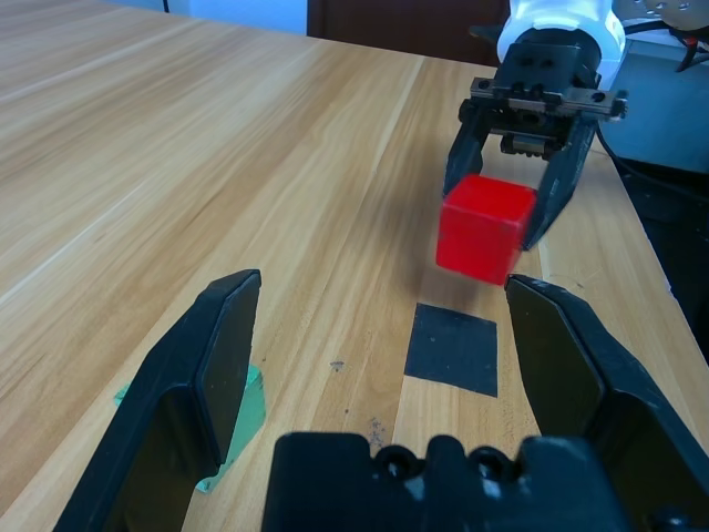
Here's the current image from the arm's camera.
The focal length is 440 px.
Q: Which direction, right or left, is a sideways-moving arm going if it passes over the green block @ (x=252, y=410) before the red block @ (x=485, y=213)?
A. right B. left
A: A
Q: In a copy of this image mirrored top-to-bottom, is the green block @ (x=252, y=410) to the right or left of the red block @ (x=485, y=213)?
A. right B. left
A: B
